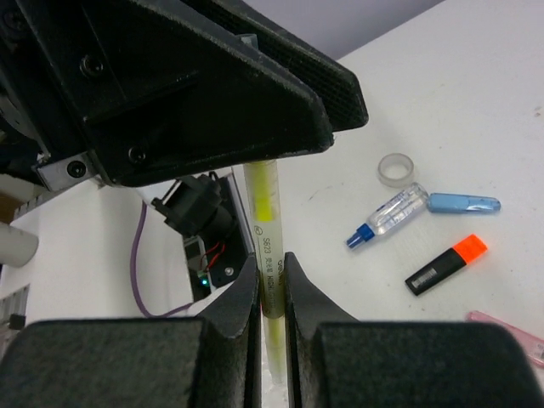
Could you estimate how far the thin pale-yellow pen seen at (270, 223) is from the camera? Roughly 4.2 in
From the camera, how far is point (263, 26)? Roughly 3.5 in
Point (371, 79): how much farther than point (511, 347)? Roughly 22.6 in
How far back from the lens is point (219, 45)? Roughly 3.0 in
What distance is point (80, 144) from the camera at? Roughly 4.3 in
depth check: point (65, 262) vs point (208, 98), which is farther Point (65, 262)
